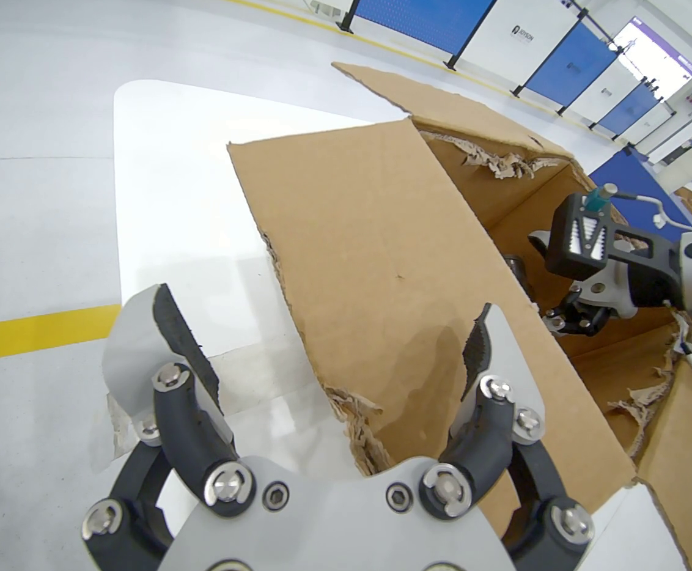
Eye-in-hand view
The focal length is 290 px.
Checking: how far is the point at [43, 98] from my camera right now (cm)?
100.9
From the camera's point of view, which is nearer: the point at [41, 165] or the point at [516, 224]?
point at [516, 224]
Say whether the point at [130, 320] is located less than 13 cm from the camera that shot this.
Yes
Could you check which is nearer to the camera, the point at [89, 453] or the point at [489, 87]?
point at [89, 453]
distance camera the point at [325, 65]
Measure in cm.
210.2
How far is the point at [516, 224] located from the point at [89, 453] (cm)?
100.3
